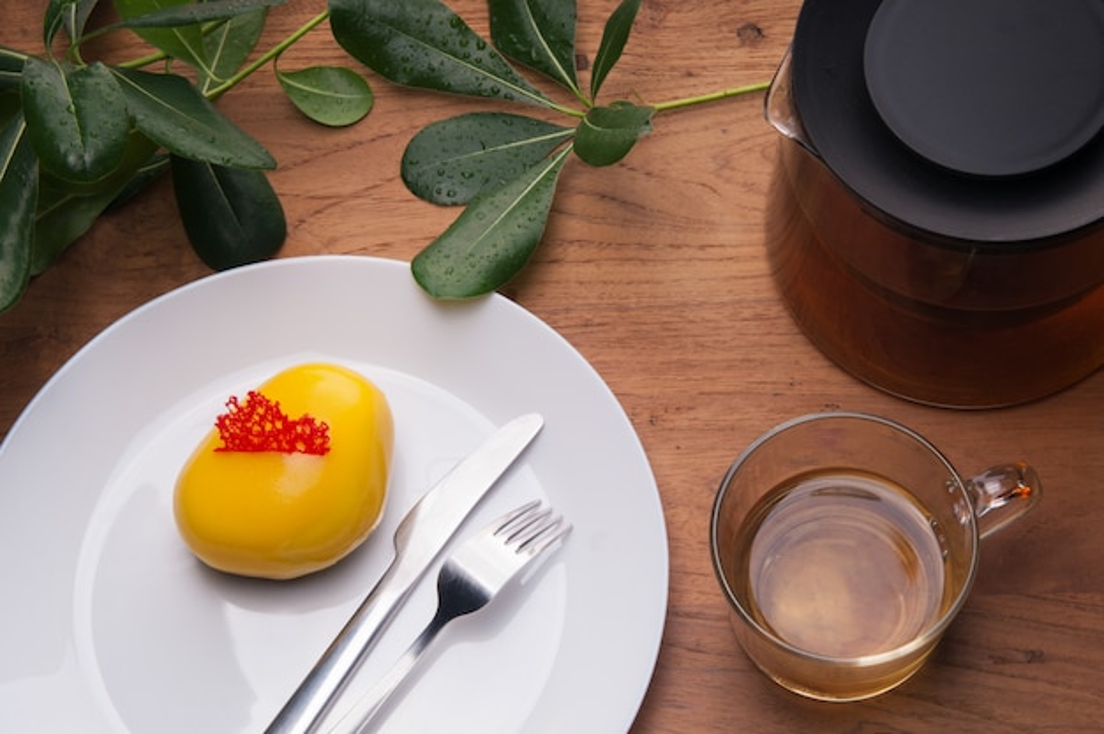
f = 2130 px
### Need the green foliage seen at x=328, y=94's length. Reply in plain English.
Based on the photo, the length of the green foliage seen at x=328, y=94 is estimated at 3.6 cm.

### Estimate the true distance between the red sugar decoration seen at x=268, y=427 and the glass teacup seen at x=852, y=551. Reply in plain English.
The estimated distance from the glass teacup seen at x=852, y=551 to the red sugar decoration seen at x=268, y=427 is 20.5 cm.

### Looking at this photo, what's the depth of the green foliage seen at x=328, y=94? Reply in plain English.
Seen from the camera, the green foliage seen at x=328, y=94 lies at a depth of 78.6 cm.

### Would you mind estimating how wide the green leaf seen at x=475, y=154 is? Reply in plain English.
The width of the green leaf seen at x=475, y=154 is 2.8 cm.

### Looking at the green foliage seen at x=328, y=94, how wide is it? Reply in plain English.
In reality, the green foliage seen at x=328, y=94 is 2.1 cm wide.

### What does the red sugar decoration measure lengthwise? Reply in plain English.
The true length of the red sugar decoration, not its pixel size, is 3.8 cm.

